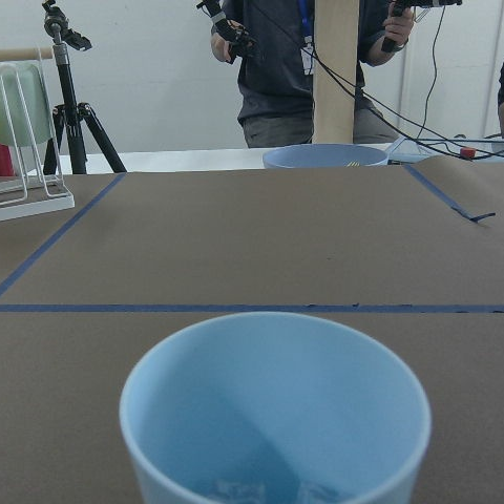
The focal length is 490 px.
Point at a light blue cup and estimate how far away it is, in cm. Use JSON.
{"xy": [275, 404], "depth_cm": 16.1}
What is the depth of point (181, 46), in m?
2.39
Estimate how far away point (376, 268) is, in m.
0.38
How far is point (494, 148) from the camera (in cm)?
106.6
